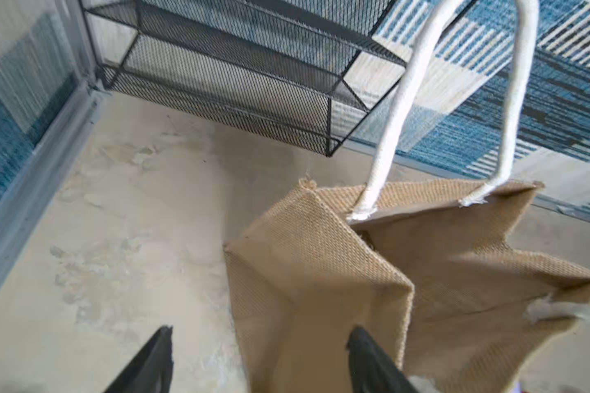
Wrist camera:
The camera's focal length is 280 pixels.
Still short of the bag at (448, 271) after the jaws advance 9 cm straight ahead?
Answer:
Yes.
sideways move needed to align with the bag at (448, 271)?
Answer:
My estimate is 19.3 cm to the right.
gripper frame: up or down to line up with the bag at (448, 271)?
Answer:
The gripper should go down.
